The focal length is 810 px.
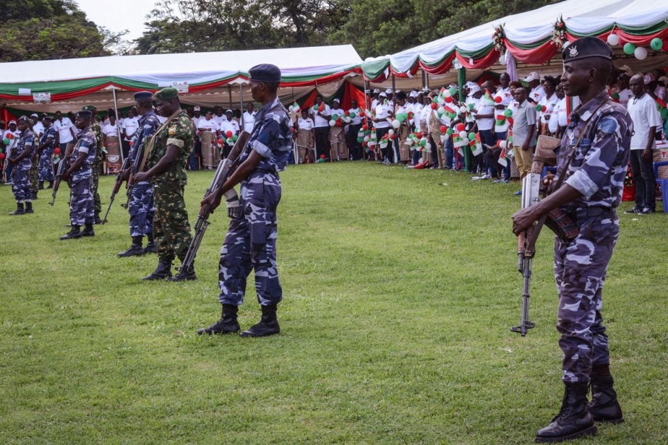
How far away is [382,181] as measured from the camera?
1870 cm

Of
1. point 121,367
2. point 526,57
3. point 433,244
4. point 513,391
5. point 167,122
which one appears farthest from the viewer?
point 526,57

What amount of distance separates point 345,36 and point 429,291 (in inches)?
1407

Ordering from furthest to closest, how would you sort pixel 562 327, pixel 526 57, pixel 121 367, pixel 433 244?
pixel 526 57 → pixel 433 244 → pixel 121 367 → pixel 562 327

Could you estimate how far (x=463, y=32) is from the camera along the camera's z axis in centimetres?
2147

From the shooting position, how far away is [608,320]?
21.3 feet

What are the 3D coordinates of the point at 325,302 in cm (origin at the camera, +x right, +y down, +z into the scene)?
(-8, 76, 775)

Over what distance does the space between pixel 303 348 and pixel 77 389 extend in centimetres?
168

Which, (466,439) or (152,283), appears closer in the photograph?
(466,439)

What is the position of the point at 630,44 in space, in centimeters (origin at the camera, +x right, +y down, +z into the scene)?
(454, -272, 1241)

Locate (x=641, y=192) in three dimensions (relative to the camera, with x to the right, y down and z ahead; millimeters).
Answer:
(4483, -433, 11812)

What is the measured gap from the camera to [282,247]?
11.1m

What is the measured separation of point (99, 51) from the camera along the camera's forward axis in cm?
4616

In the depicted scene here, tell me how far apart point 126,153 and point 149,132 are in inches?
669

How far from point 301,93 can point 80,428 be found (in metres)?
24.5

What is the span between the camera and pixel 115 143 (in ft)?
83.7

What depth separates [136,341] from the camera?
22.1 feet

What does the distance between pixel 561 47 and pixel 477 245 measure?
5.26m

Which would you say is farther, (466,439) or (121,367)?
(121,367)

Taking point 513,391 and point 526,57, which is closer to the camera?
point 513,391

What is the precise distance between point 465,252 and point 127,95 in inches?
801

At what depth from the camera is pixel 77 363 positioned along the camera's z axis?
6.14m

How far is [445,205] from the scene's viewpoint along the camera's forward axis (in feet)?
46.1
